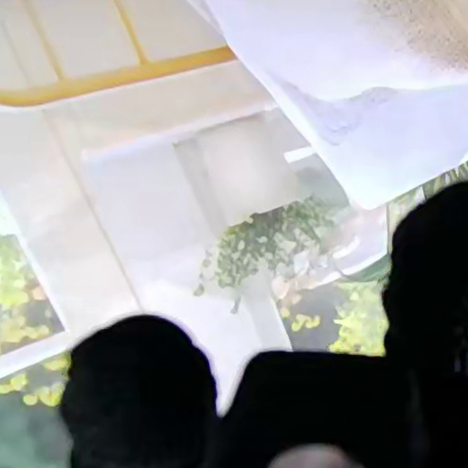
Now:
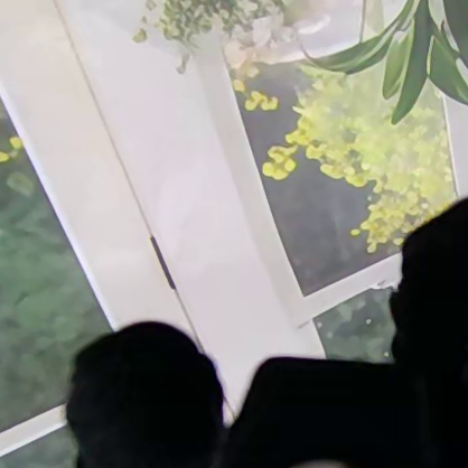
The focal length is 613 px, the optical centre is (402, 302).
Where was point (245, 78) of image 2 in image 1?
[290, 305]
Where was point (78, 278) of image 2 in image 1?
out of view
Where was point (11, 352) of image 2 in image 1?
out of view
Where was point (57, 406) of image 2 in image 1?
out of view
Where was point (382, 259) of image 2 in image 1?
hidden
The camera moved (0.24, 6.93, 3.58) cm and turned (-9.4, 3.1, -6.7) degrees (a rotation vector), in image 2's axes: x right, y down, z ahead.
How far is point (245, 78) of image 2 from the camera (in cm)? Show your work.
Same point in image 1: (290, 305)
Lens distortion: small
Without the rotation = (290, 305) rotated by (9.4, -3.1, 6.7) degrees = (260, 188)
Shift in y = 188 - 78 = 110 px
Pixels from centre = 188 - 302 = -114 px
Depth = (focal length · move down - pixels from centre · move ahead) / shift = (613 · 6.93 - (-114) · 3.58) / 110 = (4248.09 - (-408.12)) / 110 = 4656.21 / 110 = 42.3 cm
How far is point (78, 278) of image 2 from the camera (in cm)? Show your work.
Same point in image 1: out of view, so can't triangulate
Estimated depth ≈ 39.4 cm
